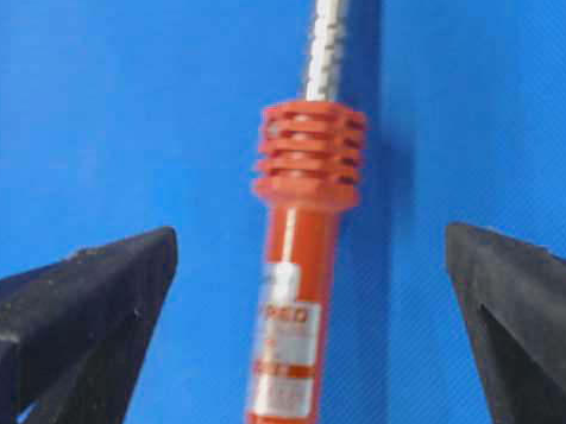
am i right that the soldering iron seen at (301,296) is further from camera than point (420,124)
no
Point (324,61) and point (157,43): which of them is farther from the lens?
Point (157,43) is the more distant one.
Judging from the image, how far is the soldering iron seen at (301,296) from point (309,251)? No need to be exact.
~1 centimetre
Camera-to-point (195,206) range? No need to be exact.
Close to 19 centimetres.
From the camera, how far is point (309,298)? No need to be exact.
Around 16 centimetres.
